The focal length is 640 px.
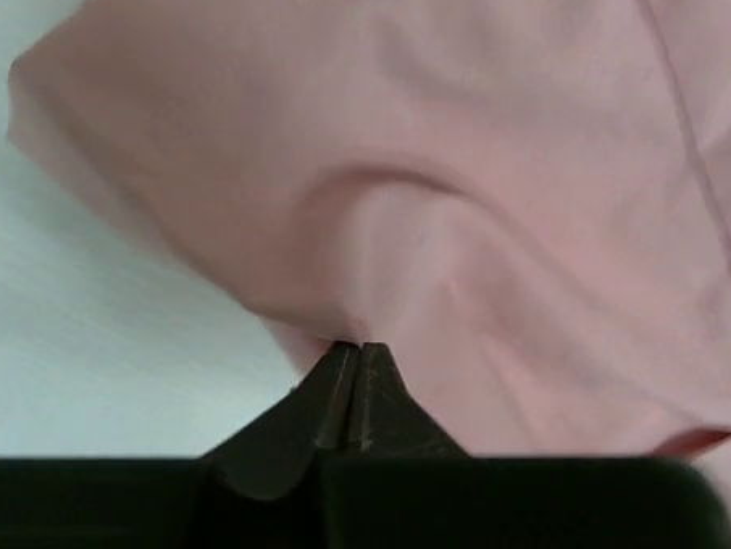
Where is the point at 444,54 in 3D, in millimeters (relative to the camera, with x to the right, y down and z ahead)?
(19, -53, 154)

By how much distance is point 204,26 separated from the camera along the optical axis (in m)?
0.144

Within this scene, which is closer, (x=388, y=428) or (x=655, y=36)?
(x=388, y=428)

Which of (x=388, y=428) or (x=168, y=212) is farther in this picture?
(x=168, y=212)

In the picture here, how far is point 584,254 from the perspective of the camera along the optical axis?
0.185m

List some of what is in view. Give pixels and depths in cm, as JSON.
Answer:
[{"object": "trousers", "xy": [525, 165], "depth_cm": 17.1}]

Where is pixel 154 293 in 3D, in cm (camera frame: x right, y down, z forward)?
(-6.3, 0.6, 19.0)

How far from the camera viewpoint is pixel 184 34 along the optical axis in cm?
14.4

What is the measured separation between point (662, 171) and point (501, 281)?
0.184ft

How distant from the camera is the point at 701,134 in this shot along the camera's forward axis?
0.573 ft

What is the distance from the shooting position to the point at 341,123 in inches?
6.14

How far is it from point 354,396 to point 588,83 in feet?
0.351

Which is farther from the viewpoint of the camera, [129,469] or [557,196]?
[557,196]

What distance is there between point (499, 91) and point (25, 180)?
12.6 cm

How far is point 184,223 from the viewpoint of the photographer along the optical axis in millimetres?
169

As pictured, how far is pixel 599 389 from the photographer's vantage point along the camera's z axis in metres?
0.209

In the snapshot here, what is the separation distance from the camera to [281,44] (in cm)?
14.7

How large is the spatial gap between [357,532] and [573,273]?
167 millimetres
